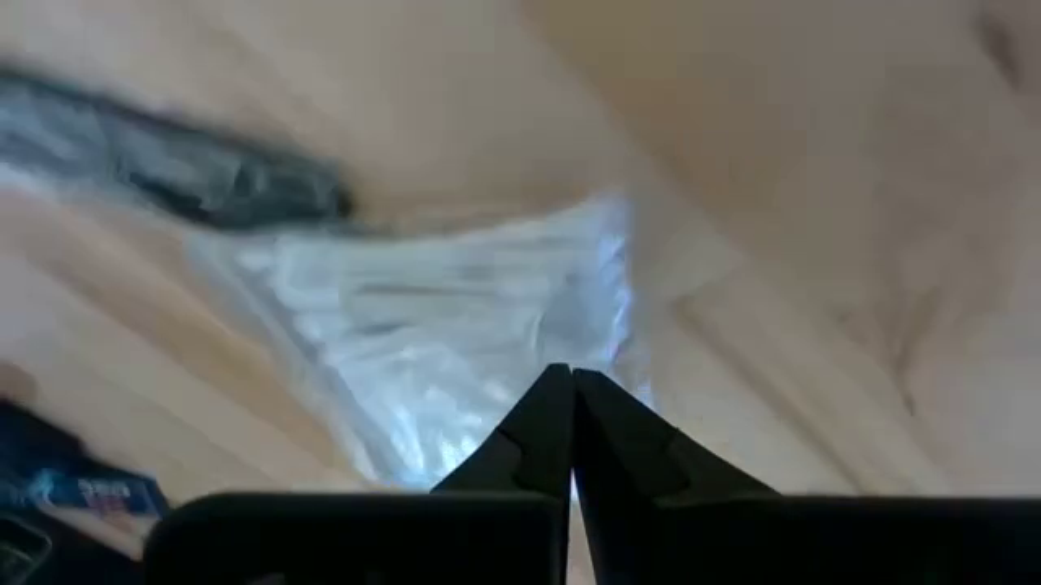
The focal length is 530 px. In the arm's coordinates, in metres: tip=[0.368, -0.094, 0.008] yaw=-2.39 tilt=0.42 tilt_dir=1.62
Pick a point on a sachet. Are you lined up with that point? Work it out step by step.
Sachet: at (441, 332)
Where the gripper would land: (587, 331)
Gap right in the image: about -0.037 m
Gap up in the image: about -0.009 m
Image right, in the arm's axes = (cos(yaw), sin(yaw)) = (cos(-2.39), sin(-2.39)) = (-0.731, -0.683)
Image up, in the arm's axes = (-sin(yaw), cos(yaw)) = (0.683, -0.731)
Move = gap right * image right + gap up * image up = -0.037 * (-0.731, -0.683) + (-0.009) * (0.683, -0.731) = (0.021, 0.032) m
Goal = tip + move = (0.368, -0.094) + (0.021, 0.032) = (0.389, -0.062) m
Length of the move = sqrt(0.021^2 + 0.032^2) = 0.038 m
Lined up (within 0.02 m)? 0.038 >= 0.02, so no
